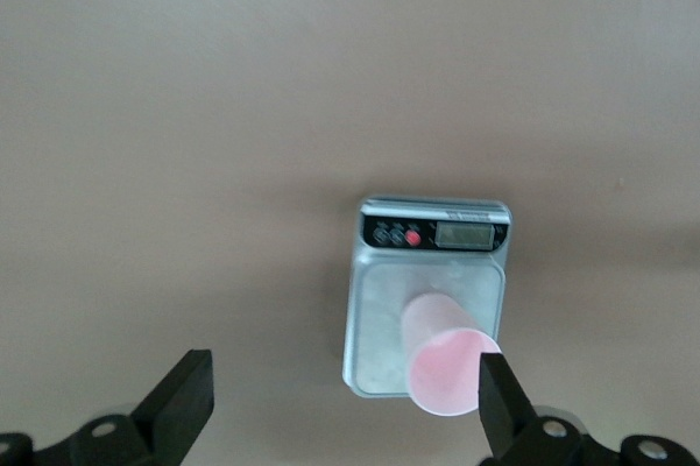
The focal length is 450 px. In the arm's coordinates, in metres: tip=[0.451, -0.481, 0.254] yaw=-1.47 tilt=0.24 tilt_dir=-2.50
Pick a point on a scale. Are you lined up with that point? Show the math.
Scale: pixel (417, 245)
Going straight down, the gripper lands at: (329, 178)
Error right in the image ≈ 0.075 m
Error up in the image ≈ -0.056 m
Image right, in the arm's axes = (cos(yaw), sin(yaw)) = (cos(-1.47), sin(-1.47)) = (0.101, -0.995)
Image up, in the arm's axes = (-sin(yaw), cos(yaw)) = (0.995, 0.101)
Move = error right × image right + error up × image up = 0.075 × (0.101, -0.995) + (-0.056) × (0.995, 0.101) = (-0.048, -0.080) m
Target = tip + move = (0.451, -0.481) + (-0.048, -0.080) = (0.403, -0.561) m
Length of the move = √((-0.048)² + (-0.080)²) = 0.093 m
Lined up (within 0.02 m)? 0.093 ≥ 0.02, so no
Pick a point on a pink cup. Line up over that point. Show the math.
Pink cup: pixel (444, 393)
Going straight down, the gripper lands at: (329, 178)
Error right in the image ≈ 0.079 m
Error up in the image ≈ -0.146 m
Image right, in the arm's axes = (cos(yaw), sin(yaw)) = (cos(-1.47), sin(-1.47)) = (0.101, -0.995)
Image up, in the arm's axes = (-sin(yaw), cos(yaw)) = (0.995, 0.101)
Move = error right × image right + error up × image up = 0.079 × (0.101, -0.995) + (-0.146) × (0.995, 0.101) = (-0.137, -0.093) m
Target = tip + move = (0.451, -0.481) + (-0.137, -0.093) = (0.314, -0.574) m
Length of the move = √((-0.137)² + (-0.093)²) = 0.166 m
Lined up to begin with (within 0.02 m)? 0.166 ≥ 0.02, so no
